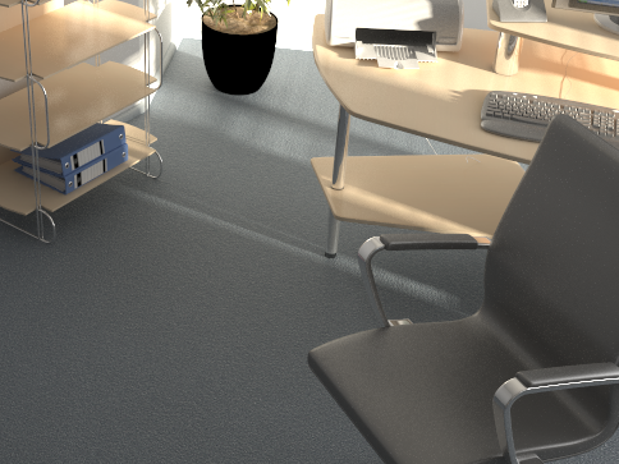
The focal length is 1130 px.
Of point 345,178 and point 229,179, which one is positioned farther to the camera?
point 229,179

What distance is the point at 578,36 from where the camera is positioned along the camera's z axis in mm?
3470

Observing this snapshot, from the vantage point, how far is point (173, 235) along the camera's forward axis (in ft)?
13.1

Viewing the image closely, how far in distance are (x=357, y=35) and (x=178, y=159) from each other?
1.08 metres

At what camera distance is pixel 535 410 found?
261cm

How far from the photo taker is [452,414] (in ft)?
8.26

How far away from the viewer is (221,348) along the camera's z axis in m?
3.50

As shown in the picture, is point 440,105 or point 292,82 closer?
point 440,105

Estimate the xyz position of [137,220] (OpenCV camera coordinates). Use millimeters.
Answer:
(-619, -42, 4062)

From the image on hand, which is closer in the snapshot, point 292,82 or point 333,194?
point 333,194

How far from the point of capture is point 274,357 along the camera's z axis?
3483 mm

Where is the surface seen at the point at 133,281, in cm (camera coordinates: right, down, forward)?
(-59, 17, 375)

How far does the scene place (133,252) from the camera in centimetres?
390

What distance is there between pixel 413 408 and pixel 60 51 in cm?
188

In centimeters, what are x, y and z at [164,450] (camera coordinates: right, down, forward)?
(-40, 60, 311)

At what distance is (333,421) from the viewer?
327cm

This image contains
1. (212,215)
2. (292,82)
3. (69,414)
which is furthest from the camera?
(292,82)

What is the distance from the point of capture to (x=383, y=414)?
2.51m

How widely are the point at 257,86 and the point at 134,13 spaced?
1001mm

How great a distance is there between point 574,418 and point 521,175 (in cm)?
150

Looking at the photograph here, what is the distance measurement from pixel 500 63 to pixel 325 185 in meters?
0.70

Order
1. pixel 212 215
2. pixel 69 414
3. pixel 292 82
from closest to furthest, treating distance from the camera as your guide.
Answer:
pixel 69 414
pixel 212 215
pixel 292 82

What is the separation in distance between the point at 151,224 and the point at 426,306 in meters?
1.03
